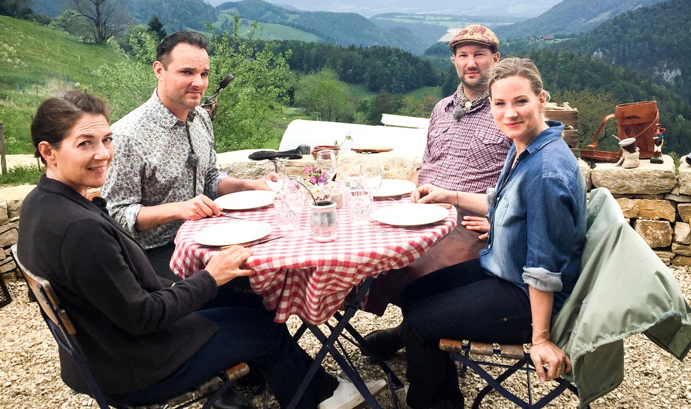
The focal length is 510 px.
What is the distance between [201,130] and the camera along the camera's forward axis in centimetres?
307

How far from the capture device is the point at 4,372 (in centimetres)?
311

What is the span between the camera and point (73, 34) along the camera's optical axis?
14.7 m

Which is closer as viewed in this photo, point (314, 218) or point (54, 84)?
point (314, 218)

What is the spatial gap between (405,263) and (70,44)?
1545cm

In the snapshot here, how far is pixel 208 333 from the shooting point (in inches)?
71.3

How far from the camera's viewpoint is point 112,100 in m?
8.77

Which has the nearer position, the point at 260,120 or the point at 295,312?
the point at 295,312

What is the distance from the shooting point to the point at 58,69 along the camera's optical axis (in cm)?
1302

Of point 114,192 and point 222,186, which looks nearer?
point 114,192

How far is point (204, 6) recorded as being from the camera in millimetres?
28438

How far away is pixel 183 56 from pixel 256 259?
1.57 meters

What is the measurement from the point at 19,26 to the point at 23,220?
13.8 m

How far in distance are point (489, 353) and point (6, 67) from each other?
12.2 meters

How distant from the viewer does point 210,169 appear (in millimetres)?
3227

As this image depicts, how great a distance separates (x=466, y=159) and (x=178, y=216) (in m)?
1.68

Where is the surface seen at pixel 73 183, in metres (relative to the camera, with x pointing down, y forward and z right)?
(-0.07, 1.68, -0.91)

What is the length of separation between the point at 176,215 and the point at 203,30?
1125 inches

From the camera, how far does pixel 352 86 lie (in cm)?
1864

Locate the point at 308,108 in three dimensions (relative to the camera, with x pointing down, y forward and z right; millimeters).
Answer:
(-2960, 15641, -1158)

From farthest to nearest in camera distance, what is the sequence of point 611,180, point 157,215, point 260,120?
point 260,120 → point 611,180 → point 157,215

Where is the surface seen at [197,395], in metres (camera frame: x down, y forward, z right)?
(0.66, 1.76, -0.51)

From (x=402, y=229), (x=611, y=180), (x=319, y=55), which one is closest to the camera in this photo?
(x=402, y=229)
